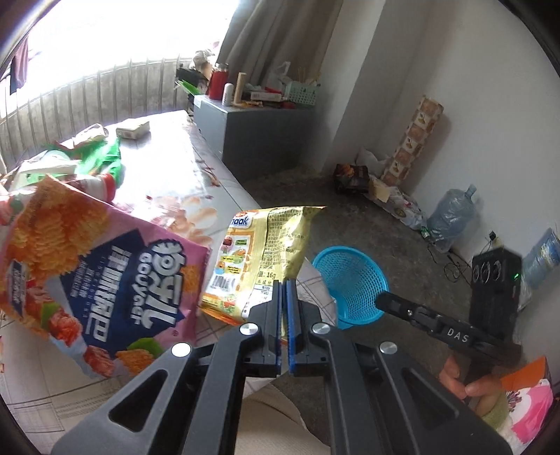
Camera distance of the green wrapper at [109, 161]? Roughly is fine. ~26 centimetres
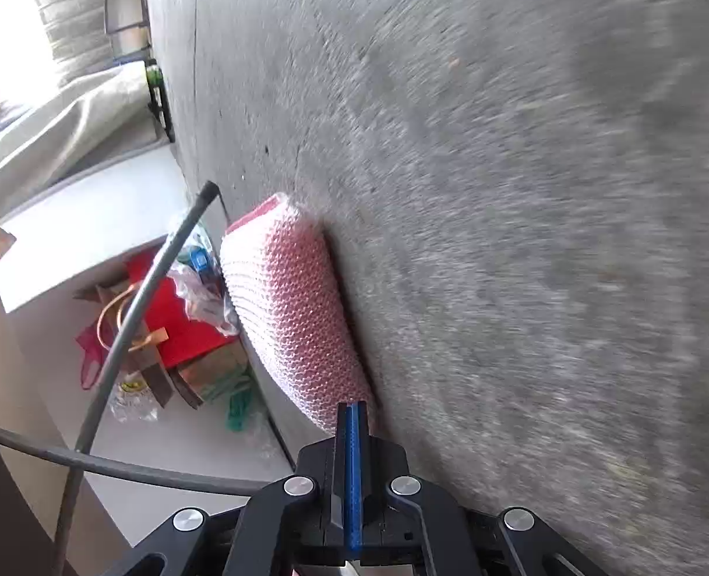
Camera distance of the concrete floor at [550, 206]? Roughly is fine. ~5 centimetres
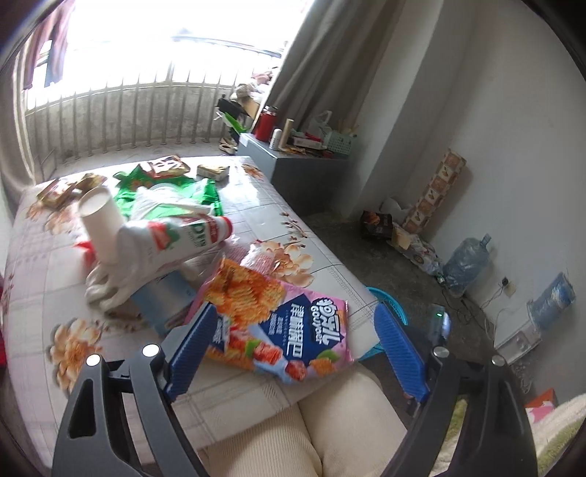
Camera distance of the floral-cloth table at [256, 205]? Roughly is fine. ~48 centimetres
